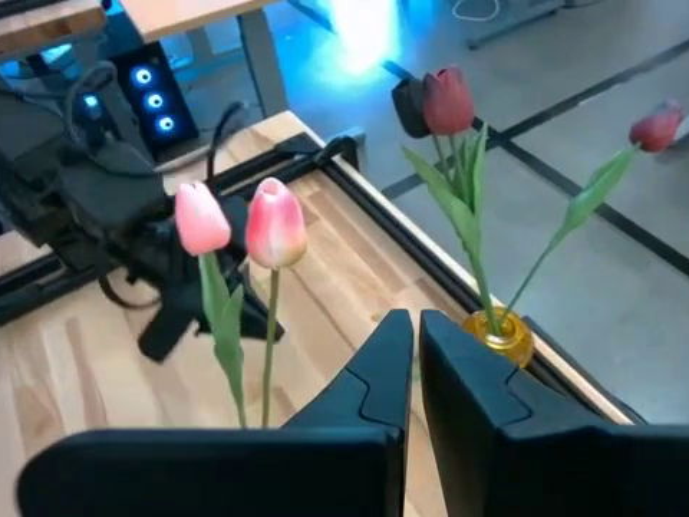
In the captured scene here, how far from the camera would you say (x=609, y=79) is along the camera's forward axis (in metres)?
2.25

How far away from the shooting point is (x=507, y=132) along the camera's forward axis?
208.5 cm

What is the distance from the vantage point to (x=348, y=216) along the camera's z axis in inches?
27.19

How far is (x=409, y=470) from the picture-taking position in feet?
1.50

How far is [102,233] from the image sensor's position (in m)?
0.36

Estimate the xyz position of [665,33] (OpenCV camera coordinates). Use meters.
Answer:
(1.813, -1.270, 2.462)

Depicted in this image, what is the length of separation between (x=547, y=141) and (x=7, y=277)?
2000mm

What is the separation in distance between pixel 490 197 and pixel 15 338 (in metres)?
1.62

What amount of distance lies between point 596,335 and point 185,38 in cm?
260.4

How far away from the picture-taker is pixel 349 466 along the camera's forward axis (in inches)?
1.34

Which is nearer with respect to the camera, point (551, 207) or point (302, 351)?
point (302, 351)

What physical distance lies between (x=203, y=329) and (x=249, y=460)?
0.40m

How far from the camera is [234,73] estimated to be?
8.714ft

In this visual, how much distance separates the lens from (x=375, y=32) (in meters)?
2.85

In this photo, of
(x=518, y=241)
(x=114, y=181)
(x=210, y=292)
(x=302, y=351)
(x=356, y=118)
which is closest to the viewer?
(x=210, y=292)

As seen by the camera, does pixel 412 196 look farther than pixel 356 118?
No

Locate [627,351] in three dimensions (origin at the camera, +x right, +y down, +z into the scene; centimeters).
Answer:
(87.1, 28.4, 136.3)

